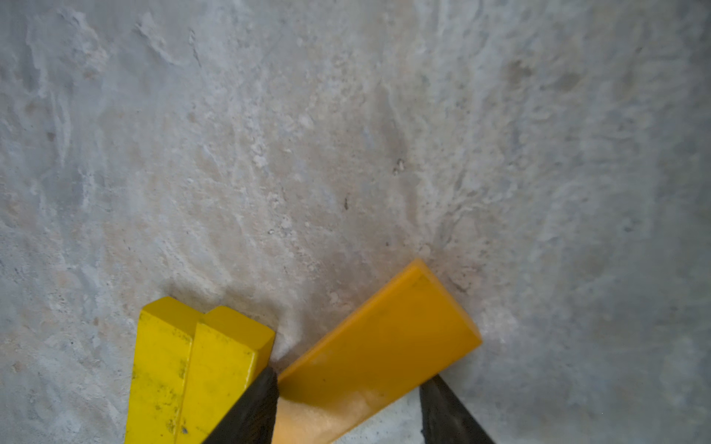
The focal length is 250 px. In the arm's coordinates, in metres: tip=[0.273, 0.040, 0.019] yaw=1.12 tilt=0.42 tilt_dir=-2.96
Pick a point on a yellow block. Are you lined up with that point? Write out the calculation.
Yellow block: pixel (166, 319)
Spot straight below the gripper: (346, 377)
Offset right in the image ~ -0.083 m
Offset up in the image ~ 0.012 m
Image right, in the arm's axes = (cos(yaw), sin(yaw)) = (cos(1.12), sin(1.12)) = (0.436, 0.900)
Image up, in the arm's axes = (-sin(yaw), cos(yaw)) = (-0.900, 0.436)
Move = offset right * image right + offset up * image up = -0.083 * (0.436, 0.900) + 0.012 * (-0.900, 0.436) = (-0.047, -0.069) m
New position = tip + move = (0.273, 0.040) + (-0.047, -0.069) = (0.226, -0.029) m
Distance to move = sqrt((-0.047)**2 + (-0.069)**2) = 0.083 m
Lined up (within 0.02 m)? 0.083 >= 0.02, so no
